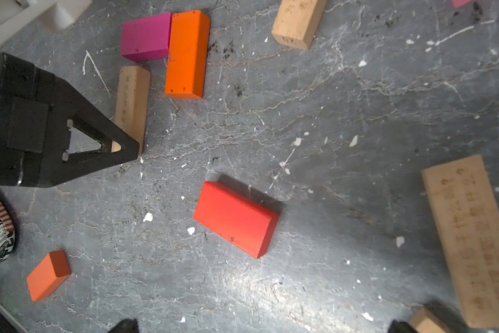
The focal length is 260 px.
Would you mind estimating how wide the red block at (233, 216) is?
32mm
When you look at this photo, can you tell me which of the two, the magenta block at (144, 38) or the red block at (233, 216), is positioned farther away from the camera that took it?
the magenta block
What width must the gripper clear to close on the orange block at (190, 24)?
31mm
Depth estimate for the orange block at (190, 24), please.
200mm
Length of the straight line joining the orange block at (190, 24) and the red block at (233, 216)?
144mm
